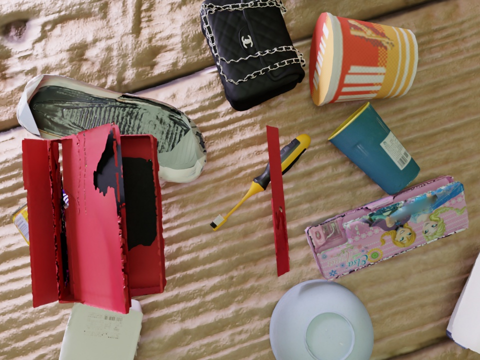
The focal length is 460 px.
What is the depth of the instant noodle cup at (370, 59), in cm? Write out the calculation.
Opposite edges: (309, 59), (418, 59)
Actual span across the view: about 15.3 cm
Span in pixels = 418 - 309 = 109 px
Depth = focal length * actual span / span in pixels = 460 * 15.3 / 109 = 64.6 cm
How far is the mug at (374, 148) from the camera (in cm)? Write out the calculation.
Opposite edges: (346, 119), (410, 183)
Actual span across the view: about 13.0 cm
Span in pixels = sqrt((410 - 346)^2 + (183 - 119)^2) = 91 px
Depth = focal length * actual span / span in pixels = 460 * 13.0 / 91 = 65.7 cm
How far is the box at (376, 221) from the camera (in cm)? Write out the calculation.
Opposite edges: (313, 255), (465, 198)
Actual span across the view: about 23.1 cm
Span in pixels = sqrt((465 - 313)^2 + (255 - 198)^2) = 162 px
Depth = focal length * actual span / span in pixels = 460 * 23.1 / 162 = 65.6 cm
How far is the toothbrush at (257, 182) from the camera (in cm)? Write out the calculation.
Opposite edges: (307, 134), (216, 230)
Actual span across the view: about 19.5 cm
Span in pixels = sqrt((307 - 216)^2 + (230 - 134)^2) = 132 px
Depth = focal length * actual span / span in pixels = 460 * 19.5 / 132 = 68.0 cm
